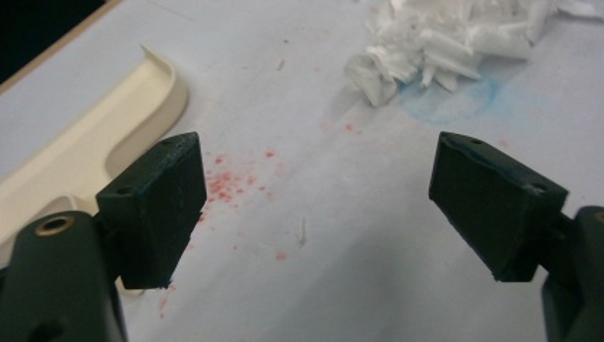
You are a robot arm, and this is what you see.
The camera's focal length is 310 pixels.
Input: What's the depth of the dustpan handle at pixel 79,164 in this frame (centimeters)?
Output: approximately 22.1 cm
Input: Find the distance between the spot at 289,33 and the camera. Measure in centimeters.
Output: approximately 22.5 cm
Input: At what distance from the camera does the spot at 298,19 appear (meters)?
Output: approximately 0.230 m
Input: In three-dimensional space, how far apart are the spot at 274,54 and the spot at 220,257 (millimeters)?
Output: approximately 142 mm
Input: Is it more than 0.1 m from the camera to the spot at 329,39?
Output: yep
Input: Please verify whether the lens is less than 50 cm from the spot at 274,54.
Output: yep
